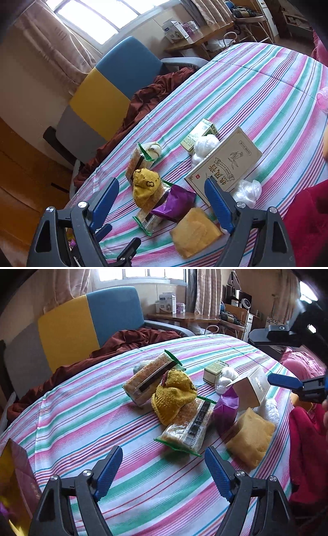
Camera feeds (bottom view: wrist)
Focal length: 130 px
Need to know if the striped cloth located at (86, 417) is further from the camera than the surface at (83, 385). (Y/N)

N

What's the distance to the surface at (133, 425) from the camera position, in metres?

0.184

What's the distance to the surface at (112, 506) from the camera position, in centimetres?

10.7

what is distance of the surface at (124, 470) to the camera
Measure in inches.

5.5

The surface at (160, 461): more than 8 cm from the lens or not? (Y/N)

Y

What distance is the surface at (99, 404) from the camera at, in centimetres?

21.5

